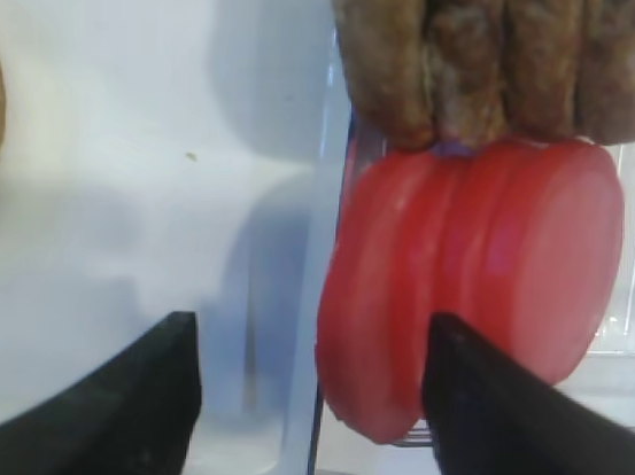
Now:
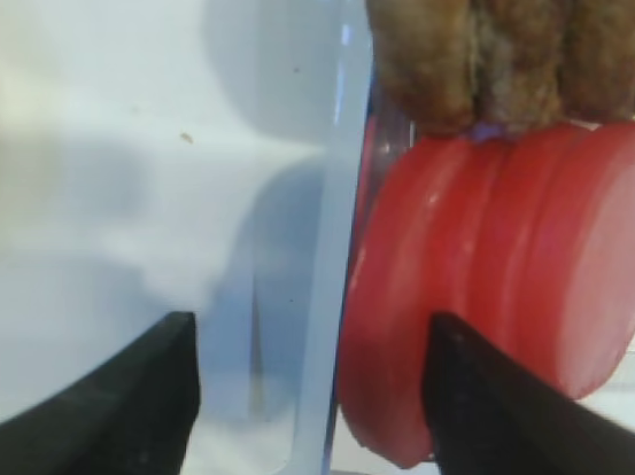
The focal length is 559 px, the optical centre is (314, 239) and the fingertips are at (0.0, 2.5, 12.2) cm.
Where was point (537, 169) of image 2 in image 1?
[490, 179]
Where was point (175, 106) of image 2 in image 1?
[181, 130]
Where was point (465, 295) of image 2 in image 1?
[429, 290]
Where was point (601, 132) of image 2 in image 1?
[548, 150]
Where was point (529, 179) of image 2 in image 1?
[483, 187]
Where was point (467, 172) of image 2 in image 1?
[431, 182]
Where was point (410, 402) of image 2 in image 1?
[382, 376]
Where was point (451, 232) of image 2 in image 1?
[416, 233]
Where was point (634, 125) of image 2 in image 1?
[578, 144]
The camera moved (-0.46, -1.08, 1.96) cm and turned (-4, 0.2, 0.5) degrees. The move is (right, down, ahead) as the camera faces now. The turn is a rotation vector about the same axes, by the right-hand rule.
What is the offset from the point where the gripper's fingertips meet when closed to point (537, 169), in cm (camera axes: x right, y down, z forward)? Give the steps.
Same point in image 1: (490, 179)
Lens distortion: small
Corrected for the turn = (490, 179) rotated by (4, -0.2, -0.5) degrees = (489, 138)
Disparity in x = 489 - 537 = -48 px
Pixels from centre = 489 - 314 = 175 px
Depth = (focal length · move right - pixels from centre · move ahead) / disparity = (559 · (-0.46) - 175 · 1.96) / (-48) = (-257.14 - 343) / (-48) = -600.14 / (-48) = 12.5 cm
Right of the camera = (x - centre x) · depth / focal length = (537 - 314) · 12.5 / 559 = 5.0 cm
Down from the camera = (y - centre y) · depth / focal length = (169 - 239) · 12.5 / 559 = -1.6 cm
Offset = (right, down, depth) - fingertips = (5.0, -1.6, 12.5) - (0.0, 2.5, 12.2) = (5.0, -4.1, 0.3) cm
Between the fingers? no
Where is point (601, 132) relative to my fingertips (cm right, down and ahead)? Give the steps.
Same point in image 1: (548, 150)
Lens distortion: small
Corrected for the turn = (548, 150) rotated by (4, -0.2, -0.5) degrees = (548, 108)
Disparity in x = 548 - 601 = -53 px
Pixels from centre = 548 - 314 = 234 px
Depth = (focal length · move right - pixels from centre · move ahead) / disparity = (559 · (-0.46) - 234 · 1.96) / (-53) = (-257.14 - 458.64) / (-53) = -715.78 / (-53) = 13.5 cm
Right of the camera = (x - centre x) · depth / focal length = (601 - 314) · 13.5 / 559 = 6.9 cm
Down from the camera = (y - centre y) · depth / focal length = (132 - 239) · 13.5 / 559 = -2.6 cm
Offset = (right, down, depth) - fingertips = (6.9, -2.6, 13.5) - (0.0, 2.5, 12.2) = (6.9, -5.1, 1.3) cm
Between the fingers? no
